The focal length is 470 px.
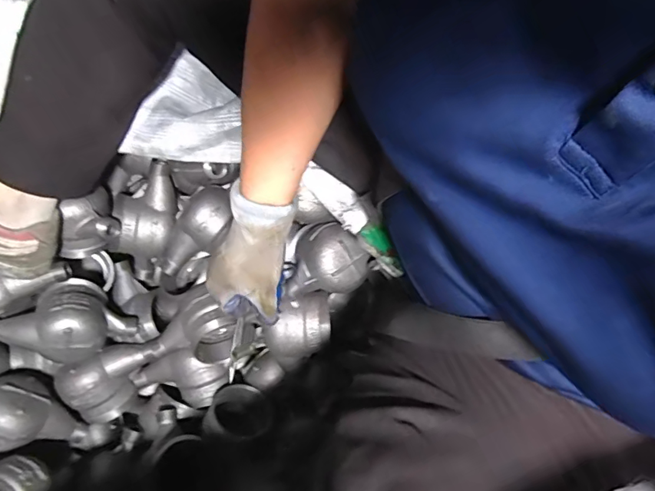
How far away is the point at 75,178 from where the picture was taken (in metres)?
0.49

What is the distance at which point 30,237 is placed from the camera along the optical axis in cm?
50.4

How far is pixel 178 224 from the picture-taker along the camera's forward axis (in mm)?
587

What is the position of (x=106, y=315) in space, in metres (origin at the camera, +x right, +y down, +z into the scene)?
(-0.273, 0.086, 0.576)

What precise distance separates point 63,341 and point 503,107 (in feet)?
1.74

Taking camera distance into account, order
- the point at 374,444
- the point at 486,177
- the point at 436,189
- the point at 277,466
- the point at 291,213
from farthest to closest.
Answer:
the point at 277,466, the point at 291,213, the point at 374,444, the point at 436,189, the point at 486,177

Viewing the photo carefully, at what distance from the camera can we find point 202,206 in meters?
0.57

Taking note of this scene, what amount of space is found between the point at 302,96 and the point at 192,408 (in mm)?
446

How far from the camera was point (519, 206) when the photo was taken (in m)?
0.20

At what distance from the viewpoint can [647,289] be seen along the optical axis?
0.535 feet

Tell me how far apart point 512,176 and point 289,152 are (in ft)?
0.68

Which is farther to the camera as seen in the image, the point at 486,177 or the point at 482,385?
the point at 482,385

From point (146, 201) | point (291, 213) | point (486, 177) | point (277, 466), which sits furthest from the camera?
point (146, 201)

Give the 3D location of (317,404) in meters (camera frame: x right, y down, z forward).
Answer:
(-0.012, 0.195, 0.569)

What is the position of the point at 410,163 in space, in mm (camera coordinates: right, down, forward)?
(42, -41, 234)

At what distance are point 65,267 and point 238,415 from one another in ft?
0.95

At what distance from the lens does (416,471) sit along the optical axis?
0.29m

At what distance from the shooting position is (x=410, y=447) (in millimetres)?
297

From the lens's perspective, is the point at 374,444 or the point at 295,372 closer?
the point at 374,444

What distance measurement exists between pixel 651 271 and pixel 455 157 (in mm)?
88

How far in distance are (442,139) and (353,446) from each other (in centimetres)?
20.9

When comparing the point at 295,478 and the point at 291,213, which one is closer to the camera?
the point at 291,213

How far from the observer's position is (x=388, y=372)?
1.152 ft
